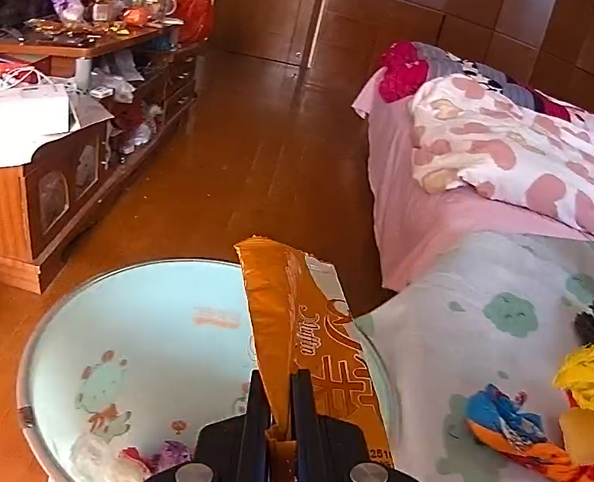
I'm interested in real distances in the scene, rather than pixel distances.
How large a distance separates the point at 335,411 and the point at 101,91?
1.23 metres

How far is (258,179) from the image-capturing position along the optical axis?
1844 millimetres

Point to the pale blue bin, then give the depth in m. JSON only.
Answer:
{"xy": [127, 348], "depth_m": 0.342}

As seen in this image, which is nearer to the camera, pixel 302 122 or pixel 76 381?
pixel 76 381

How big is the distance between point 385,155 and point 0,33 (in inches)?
51.93

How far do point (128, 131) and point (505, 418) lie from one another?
154.1cm

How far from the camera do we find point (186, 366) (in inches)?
15.06

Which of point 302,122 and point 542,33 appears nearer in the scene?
point 302,122

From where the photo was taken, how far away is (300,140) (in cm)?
233.9

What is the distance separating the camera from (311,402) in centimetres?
9.6

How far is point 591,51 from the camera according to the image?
291.2 centimetres

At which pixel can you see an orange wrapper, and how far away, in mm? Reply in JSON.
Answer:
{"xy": [302, 333], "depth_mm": 123}

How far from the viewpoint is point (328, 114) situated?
9.298 ft

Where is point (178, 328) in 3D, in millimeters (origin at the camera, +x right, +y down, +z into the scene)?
(-94, 68, 359)

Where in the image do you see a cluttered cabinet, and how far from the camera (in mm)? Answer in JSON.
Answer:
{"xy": [36, 166], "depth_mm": 907}

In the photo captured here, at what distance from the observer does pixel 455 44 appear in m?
3.07

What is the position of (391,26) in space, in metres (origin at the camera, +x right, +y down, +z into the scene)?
(0.686, -1.550, 3.101)

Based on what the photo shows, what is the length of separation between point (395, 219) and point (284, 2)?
9.763 ft

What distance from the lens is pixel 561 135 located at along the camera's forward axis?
4.407 feet

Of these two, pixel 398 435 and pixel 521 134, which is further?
pixel 521 134
